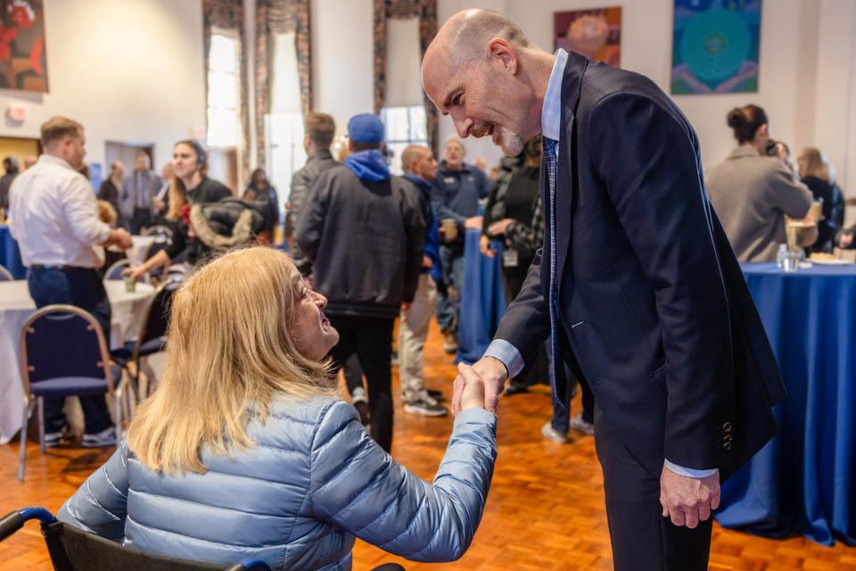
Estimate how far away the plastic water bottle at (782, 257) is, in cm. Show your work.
Edge pixels: (783, 243), (780, 268)
True span: about 9.7 cm
Span in the image = sqrt((783 - 780)^2 + (268 - 243)^2) = 25 px
Focal length: about 850 px
Depth = focal length * true span / span in the image = 850 * 9.7 / 25 = 329.8 cm
